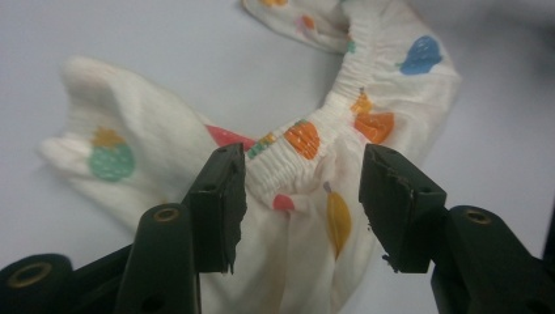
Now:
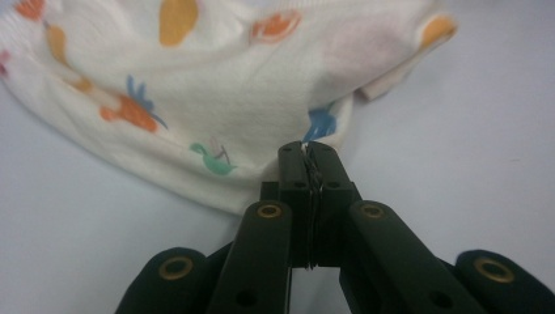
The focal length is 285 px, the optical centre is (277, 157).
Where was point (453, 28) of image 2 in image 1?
moved
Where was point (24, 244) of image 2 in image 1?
out of view
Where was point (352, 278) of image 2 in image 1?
on the gripper
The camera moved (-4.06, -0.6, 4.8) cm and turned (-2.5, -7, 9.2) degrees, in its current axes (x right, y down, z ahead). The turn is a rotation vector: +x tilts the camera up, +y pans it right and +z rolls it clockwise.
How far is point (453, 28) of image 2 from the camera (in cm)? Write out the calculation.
In image 1: it moved, so can't triangulate
Depth by eye ≈ 10.9 cm
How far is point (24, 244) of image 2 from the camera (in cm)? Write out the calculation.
In image 1: out of view, so can't triangulate
Depth by eye ≈ 11.3 cm
